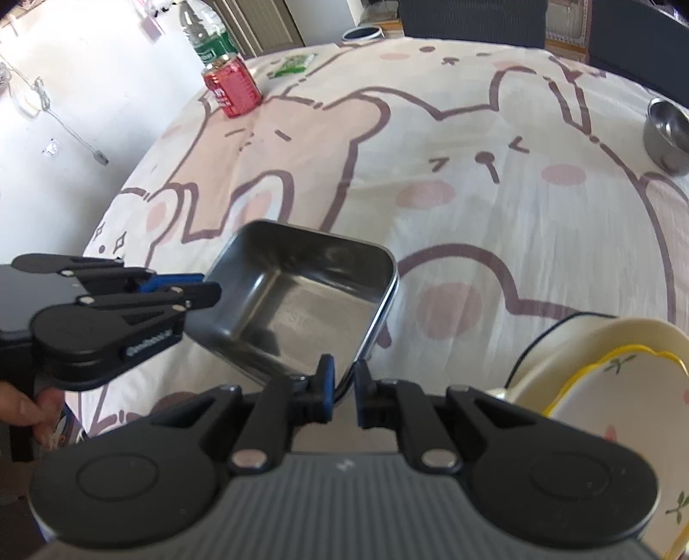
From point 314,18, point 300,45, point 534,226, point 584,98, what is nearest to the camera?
point 534,226

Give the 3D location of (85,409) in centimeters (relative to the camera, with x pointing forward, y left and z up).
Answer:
(28.7, 32.9, -14.8)

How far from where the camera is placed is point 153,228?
364 millimetres

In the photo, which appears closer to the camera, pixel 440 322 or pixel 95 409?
pixel 440 322

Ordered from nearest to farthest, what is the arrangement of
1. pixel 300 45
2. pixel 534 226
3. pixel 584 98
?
pixel 534 226 < pixel 584 98 < pixel 300 45

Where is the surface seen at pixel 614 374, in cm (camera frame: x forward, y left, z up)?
(12.6, -15.0, -4.5)

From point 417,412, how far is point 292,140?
35.1 cm

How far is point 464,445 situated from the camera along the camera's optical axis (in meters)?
0.069

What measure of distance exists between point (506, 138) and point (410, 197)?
4.99 inches

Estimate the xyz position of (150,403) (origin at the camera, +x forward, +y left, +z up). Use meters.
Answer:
(0.260, 0.190, -0.109)

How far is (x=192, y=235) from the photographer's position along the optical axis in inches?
12.99

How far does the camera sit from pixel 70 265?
0.142m

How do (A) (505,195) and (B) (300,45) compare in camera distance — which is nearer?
(A) (505,195)

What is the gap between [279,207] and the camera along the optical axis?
0.305 m

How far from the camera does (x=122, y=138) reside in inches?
28.61

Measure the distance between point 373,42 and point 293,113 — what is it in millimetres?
218

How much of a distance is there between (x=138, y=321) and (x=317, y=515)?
5.02 inches

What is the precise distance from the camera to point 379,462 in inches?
2.24

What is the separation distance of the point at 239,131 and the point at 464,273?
357 mm

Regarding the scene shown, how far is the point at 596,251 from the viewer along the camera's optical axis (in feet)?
0.655

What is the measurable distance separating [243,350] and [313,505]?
18.7 centimetres

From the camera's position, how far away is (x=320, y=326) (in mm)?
216
